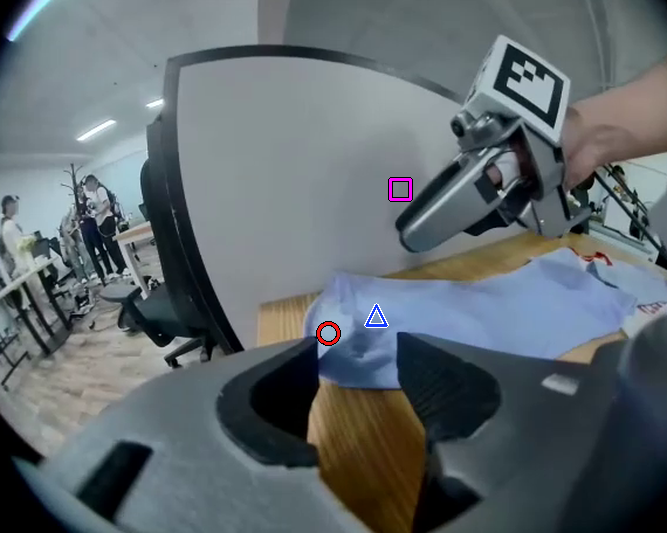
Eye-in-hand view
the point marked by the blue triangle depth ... 6 inches.
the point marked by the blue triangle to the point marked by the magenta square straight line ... 5 inches.
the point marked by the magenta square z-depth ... 7 inches.
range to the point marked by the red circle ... 6 inches.
